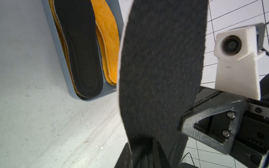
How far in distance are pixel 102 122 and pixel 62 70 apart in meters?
0.144

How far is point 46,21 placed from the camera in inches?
8.34

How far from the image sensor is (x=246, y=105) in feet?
0.320

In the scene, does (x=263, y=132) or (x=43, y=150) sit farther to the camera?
(x=43, y=150)

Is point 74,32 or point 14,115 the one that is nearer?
point 14,115

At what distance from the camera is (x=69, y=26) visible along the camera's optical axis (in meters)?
0.212

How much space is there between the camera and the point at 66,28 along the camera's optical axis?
0.208 metres

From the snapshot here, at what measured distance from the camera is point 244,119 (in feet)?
0.322

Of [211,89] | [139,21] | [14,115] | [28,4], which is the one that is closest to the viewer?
[139,21]

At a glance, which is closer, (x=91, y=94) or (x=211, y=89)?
(x=211, y=89)

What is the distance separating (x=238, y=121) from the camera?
0.099 metres

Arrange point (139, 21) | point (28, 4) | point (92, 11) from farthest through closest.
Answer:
point (92, 11) > point (28, 4) > point (139, 21)

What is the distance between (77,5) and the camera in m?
0.229

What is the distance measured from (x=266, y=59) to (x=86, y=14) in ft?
2.196

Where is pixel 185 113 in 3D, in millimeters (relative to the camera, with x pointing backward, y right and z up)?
(-111, 54, -29)

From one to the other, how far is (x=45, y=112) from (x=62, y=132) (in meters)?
0.045

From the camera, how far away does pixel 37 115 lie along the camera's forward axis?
186mm

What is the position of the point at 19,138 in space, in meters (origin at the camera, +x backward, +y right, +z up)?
(-0.167, -0.171, -0.076)

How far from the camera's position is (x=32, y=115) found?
181mm

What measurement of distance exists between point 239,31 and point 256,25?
16 millimetres

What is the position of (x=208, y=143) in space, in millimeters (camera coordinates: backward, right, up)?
(-104, 74, -56)

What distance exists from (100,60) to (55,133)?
17.8 centimetres

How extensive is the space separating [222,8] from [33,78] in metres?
0.719
